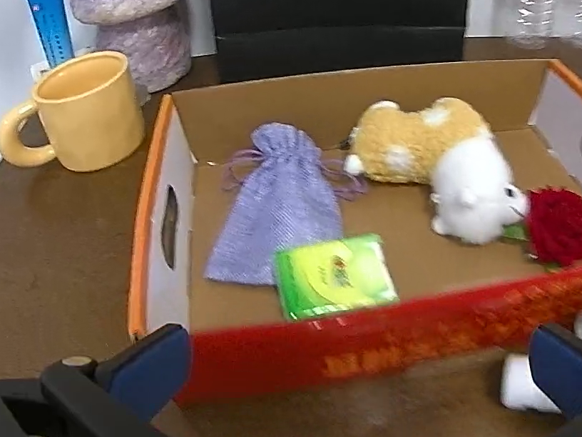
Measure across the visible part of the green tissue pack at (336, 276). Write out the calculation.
Actual span ≈ 6.6 cm
Edge pixels: (276, 287), (386, 267)
Apparent span = √((386 - 276)² + (287 - 267)²) = 112 px
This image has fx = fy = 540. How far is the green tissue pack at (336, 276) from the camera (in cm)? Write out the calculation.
Depth = focal length · actual span / apparent span = 540 · 6.6 / 112 = 31.8 cm
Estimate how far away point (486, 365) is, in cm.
29.1
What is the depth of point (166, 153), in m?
0.347
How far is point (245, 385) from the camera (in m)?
0.262
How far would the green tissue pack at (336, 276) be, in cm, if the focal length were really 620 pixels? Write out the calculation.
Depth = focal length · actual span / apparent span = 620 · 6.6 / 112 = 36.5 cm
